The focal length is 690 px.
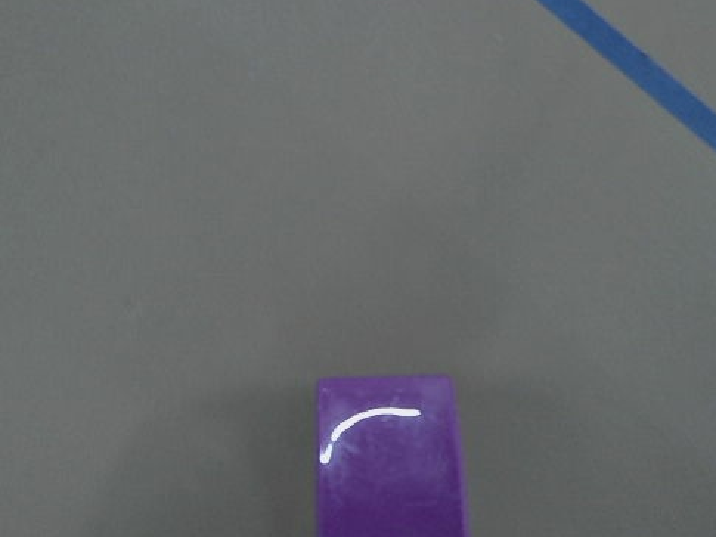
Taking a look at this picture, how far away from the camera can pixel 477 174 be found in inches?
8.90

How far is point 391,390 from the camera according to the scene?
158 mm

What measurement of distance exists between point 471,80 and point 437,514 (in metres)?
0.142

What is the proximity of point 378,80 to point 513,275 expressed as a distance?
0.078 meters

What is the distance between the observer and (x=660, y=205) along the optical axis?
229 mm

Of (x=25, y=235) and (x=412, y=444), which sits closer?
(x=412, y=444)

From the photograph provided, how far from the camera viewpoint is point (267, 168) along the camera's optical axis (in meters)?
0.223

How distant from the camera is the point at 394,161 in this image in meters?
0.225

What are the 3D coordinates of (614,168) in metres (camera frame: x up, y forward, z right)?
(0.033, 0.229, 0.085)

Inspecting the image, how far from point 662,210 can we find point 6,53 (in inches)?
8.73

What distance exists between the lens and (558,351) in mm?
223

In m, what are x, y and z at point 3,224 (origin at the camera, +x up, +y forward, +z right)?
(0.014, 0.217, -0.113)

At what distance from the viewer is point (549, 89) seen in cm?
23.0

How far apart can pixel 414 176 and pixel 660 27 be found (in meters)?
0.100

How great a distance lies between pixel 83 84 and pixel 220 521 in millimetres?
147

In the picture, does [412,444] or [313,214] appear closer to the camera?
[412,444]

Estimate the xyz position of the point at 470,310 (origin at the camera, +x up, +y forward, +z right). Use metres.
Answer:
(-0.014, 0.223, 0.036)

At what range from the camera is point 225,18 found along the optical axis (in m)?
0.226

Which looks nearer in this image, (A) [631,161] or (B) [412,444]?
(B) [412,444]

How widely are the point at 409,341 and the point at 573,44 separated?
114 millimetres

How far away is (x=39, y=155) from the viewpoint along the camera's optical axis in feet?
0.718
